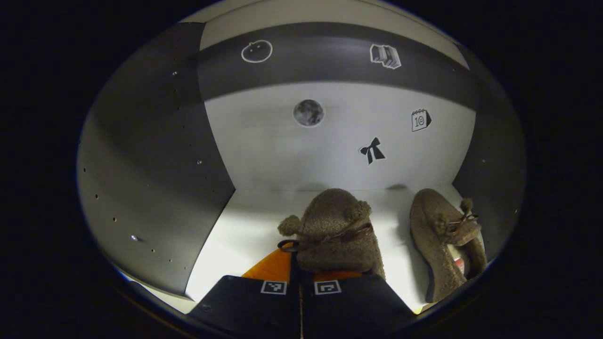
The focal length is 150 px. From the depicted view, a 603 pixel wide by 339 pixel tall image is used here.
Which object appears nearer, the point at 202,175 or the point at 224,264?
the point at 224,264

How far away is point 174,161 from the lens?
0.458 ft

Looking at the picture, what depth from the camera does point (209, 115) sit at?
0.621 feet

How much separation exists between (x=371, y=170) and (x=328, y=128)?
0.354 feet

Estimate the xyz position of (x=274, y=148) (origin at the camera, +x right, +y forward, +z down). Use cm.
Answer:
(-3.8, 22.1, -3.9)

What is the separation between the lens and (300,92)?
163 millimetres

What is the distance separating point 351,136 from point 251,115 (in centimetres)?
14.3

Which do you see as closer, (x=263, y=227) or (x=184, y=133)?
(x=184, y=133)

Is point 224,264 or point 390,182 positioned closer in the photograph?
point 224,264

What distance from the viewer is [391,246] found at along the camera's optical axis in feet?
0.519

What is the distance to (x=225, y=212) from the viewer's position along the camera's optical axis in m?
0.239

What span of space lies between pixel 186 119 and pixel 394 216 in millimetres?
357

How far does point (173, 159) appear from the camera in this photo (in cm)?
13.9

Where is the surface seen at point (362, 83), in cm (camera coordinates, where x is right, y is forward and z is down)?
(7.6, 14.4, -12.4)

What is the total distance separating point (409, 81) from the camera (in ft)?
0.410

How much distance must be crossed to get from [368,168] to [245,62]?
10.03 inches

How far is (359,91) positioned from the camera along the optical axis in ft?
0.499
